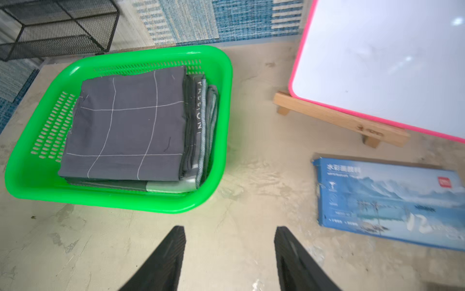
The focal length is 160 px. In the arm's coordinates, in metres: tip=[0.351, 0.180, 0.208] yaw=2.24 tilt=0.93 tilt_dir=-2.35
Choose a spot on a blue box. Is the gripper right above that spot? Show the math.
Blue box: pixel (404, 203)
Going straight down, the gripper lands at: (249, 233)
Error right in the picture ≈ 0.223 m
Error up in the picture ≈ 0.038 m
Picture right, in the arm's axes = (cos(yaw), sin(yaw)) = (cos(2.24), sin(2.24)) = (-0.620, 0.784)
Picture up, in the arm's axes = (-sin(yaw), cos(yaw)) = (-0.784, -0.620)
Move = error right × picture right + error up × picture up = 0.223 × (-0.620, 0.784) + 0.038 × (-0.784, -0.620) = (-0.168, 0.151) m
New position = tip + move = (0.351, 0.180) + (-0.168, 0.151) = (0.183, 0.331) m
Distance to move = √((-0.168)² + 0.151²) = 0.226 m
Lined up (within 0.02 m)? 0.226 ≥ 0.02, so no
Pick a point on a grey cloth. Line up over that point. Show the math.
Grey cloth: pixel (125, 140)
Going straight down, the gripper lands at: (249, 233)
Error right in the picture ≈ -0.222 m
Error up in the picture ≈ 0.144 m
Picture right, in the arm's axes = (cos(yaw), sin(yaw)) = (cos(2.24), sin(2.24)) = (-0.620, 0.784)
Picture up, in the arm's axes = (-sin(yaw), cos(yaw)) = (-0.784, -0.620)
Move = error right × picture right + error up × picture up = -0.222 × (-0.620, 0.784) + 0.144 × (-0.784, -0.620) = (0.025, -0.263) m
New position = tip + move = (0.351, 0.180) + (0.025, -0.263) = (0.376, -0.083) m
Distance to move = √(0.025² + (-0.263)²) = 0.264 m
Lined up to begin with (within 0.02 m)? 0.264 ≥ 0.02, so no
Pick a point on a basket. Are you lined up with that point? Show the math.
Basket: pixel (49, 130)
Going straight down, the gripper lands at: (249, 233)
Error right in the picture ≈ -0.379 m
Error up in the picture ≈ 0.164 m
Picture right, in the arm's axes = (cos(yaw), sin(yaw)) = (cos(2.24), sin(2.24)) = (-0.620, 0.784)
Picture up, in the arm's axes = (-sin(yaw), cos(yaw)) = (-0.784, -0.620)
Move = error right × picture right + error up × picture up = -0.379 × (-0.620, 0.784) + 0.164 × (-0.784, -0.620) = (0.106, -0.399) m
New position = tip + move = (0.351, 0.180) + (0.106, -0.399) = (0.457, -0.219) m
Distance to move = √(0.106² + (-0.399)²) = 0.413 m
Lined up (within 0.02 m)? 0.413 ≥ 0.02, so no
